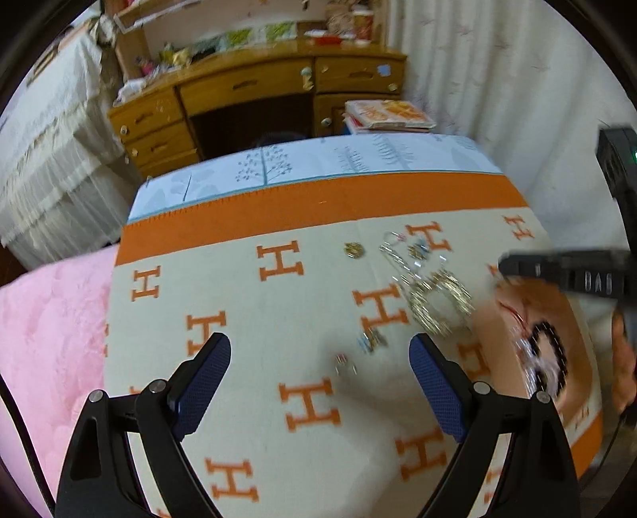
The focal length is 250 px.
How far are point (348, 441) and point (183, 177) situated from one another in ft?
1.404

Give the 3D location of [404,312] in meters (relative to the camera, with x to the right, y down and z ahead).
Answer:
(0.085, 0.040, 0.225)

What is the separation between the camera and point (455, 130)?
0.578m

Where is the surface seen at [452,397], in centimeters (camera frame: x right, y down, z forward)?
(4.7, 4.4, 6.7)

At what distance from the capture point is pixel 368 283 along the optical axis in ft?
0.789

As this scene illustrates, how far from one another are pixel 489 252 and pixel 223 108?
962mm

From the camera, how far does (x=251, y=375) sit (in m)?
0.201

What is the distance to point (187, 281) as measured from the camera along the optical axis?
24.9 centimetres

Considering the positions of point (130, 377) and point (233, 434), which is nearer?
point (233, 434)

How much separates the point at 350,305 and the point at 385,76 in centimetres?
89.8

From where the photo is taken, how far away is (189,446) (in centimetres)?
16.4

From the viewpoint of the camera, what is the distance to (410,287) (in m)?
0.236

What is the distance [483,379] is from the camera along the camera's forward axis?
7.27 inches

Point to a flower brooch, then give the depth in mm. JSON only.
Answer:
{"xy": [372, 340], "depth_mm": 213}

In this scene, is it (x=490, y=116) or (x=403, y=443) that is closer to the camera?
(x=403, y=443)

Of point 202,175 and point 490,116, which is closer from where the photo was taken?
point 202,175

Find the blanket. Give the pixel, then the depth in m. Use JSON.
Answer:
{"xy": [239, 303], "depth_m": 0.235}

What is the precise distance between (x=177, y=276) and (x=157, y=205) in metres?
0.154

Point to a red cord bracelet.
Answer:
(518, 314)

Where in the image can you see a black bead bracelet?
(552, 359)

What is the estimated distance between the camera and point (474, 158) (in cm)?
35.1

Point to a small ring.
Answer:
(343, 361)
